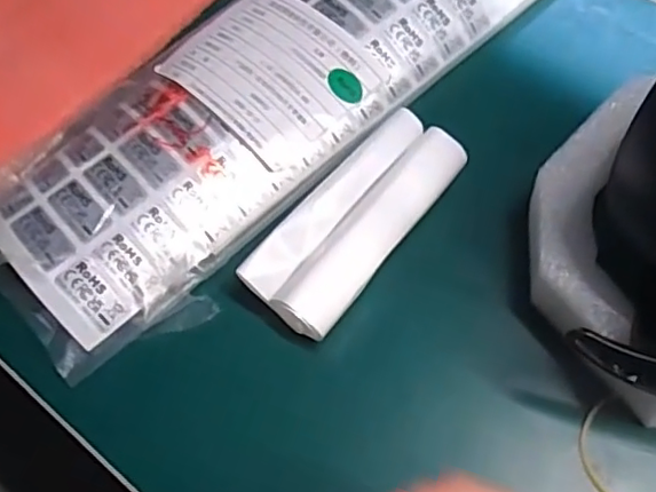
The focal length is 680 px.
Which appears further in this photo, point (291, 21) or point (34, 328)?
point (291, 21)

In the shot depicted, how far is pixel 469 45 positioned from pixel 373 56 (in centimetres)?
5.4

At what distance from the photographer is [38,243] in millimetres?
301

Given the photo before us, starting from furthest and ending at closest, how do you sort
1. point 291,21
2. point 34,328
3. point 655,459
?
point 291,21, point 34,328, point 655,459

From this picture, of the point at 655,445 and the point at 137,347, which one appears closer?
the point at 655,445

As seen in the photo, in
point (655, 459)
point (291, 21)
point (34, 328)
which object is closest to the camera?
point (655, 459)

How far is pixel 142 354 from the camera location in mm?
299

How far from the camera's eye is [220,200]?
1.024 ft

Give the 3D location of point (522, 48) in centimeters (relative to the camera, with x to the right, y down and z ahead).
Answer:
(10.1, -10.3, 35.3)

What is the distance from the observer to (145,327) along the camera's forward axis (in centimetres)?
29.9

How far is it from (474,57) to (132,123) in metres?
0.172

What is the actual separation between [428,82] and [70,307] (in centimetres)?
19.8

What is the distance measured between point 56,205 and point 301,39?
136mm

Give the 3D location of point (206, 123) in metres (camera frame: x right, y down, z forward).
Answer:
(-0.055, -0.056, 0.320)

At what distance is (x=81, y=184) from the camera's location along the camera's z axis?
1.025ft

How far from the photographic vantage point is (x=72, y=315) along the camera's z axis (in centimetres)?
29.5

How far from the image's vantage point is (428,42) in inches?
13.46

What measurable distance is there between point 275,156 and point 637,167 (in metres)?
0.161

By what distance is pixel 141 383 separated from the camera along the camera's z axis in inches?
11.62

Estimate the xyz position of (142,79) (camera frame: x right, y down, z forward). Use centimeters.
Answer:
(-9.1, -8.2, 34.8)

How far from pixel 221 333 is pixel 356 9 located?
0.563ft

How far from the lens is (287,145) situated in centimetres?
31.9
